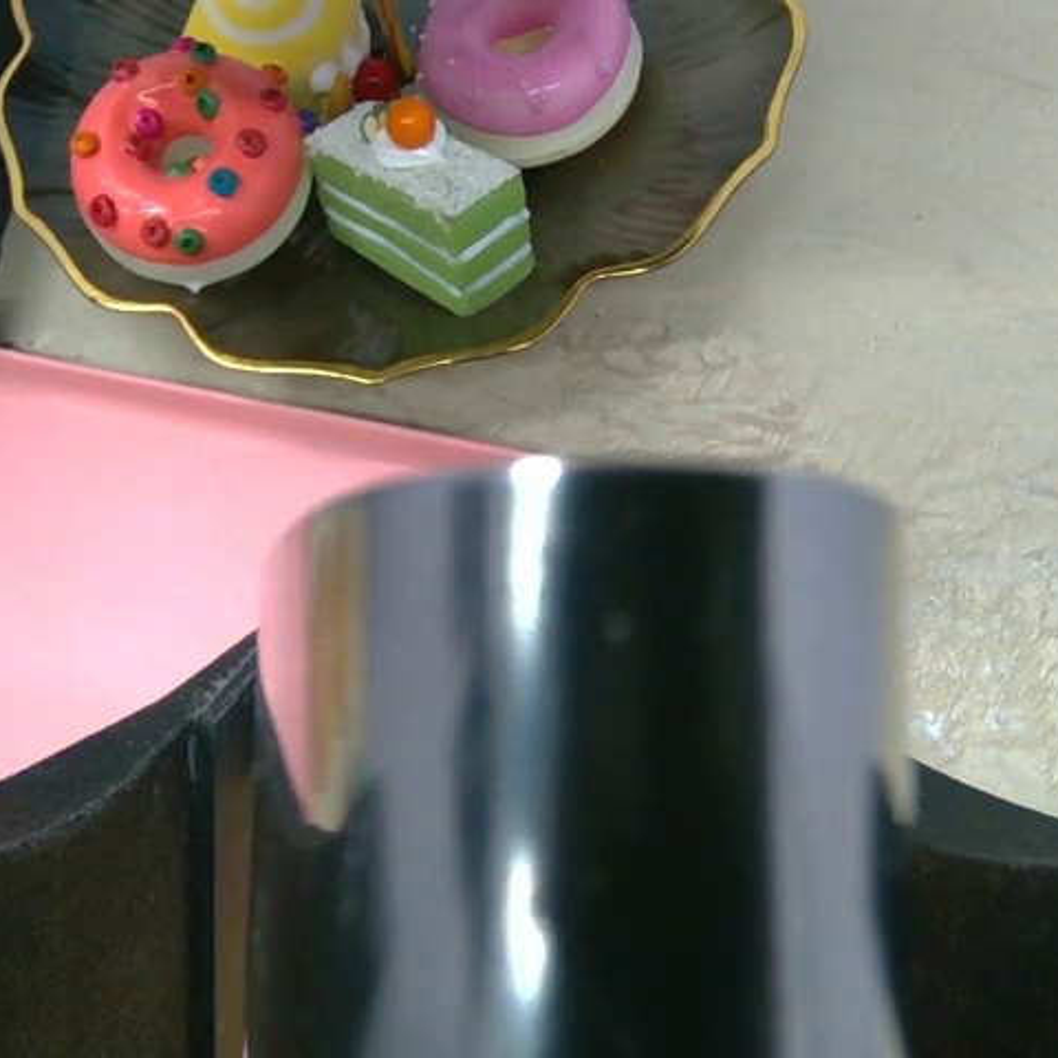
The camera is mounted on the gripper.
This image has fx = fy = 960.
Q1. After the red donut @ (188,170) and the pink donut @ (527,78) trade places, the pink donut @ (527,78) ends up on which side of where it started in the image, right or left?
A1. left

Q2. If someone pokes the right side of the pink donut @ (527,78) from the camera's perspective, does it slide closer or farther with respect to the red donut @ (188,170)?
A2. closer

